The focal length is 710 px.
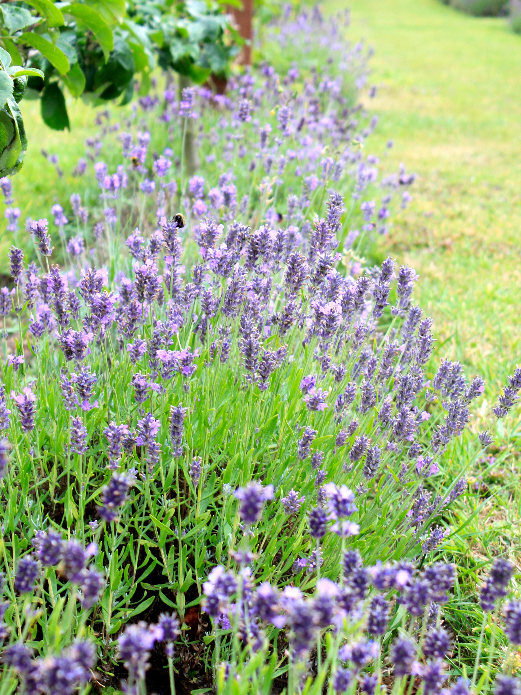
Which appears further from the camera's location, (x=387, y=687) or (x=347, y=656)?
(x=387, y=687)

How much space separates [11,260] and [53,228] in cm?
201

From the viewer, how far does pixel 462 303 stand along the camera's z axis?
350cm

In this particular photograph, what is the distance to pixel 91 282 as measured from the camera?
5.58 ft

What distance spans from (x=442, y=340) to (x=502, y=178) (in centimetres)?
336

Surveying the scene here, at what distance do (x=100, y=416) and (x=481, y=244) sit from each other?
3.31 meters

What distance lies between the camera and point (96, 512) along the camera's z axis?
5.91 feet

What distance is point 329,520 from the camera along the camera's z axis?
1203 millimetres

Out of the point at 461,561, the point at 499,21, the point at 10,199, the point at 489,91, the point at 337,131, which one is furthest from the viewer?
the point at 499,21

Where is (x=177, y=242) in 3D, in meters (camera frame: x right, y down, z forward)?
(-0.22, -0.27, 1.85)

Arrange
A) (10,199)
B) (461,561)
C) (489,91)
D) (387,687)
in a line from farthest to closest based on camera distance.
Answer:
1. (489,91)
2. (10,199)
3. (461,561)
4. (387,687)

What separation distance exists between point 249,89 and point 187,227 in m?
1.93

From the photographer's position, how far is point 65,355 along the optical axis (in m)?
1.57

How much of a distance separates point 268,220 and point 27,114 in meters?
4.69

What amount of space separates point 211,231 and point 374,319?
52 centimetres

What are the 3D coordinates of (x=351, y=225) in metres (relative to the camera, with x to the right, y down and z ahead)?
(0.47, -0.63, 3.68)

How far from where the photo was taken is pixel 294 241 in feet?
7.90

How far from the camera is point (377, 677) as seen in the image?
3.65 ft

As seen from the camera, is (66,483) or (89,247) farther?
(89,247)

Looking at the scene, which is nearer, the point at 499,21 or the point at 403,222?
the point at 403,222

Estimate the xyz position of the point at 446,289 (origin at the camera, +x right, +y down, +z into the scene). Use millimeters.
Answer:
(958, -297, 3652)

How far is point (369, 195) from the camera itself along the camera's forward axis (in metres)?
4.51

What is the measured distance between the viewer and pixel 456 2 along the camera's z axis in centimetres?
2178
